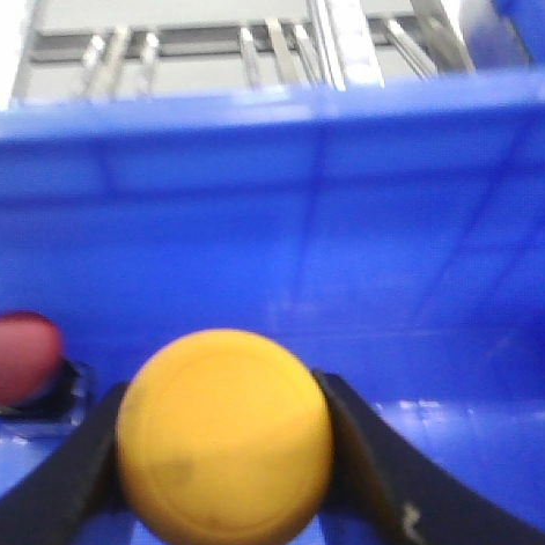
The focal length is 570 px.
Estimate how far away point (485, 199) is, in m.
0.19
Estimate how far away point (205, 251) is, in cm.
20.6
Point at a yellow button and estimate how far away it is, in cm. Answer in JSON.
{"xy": [225, 428], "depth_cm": 9.2}
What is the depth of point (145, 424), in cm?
9.1
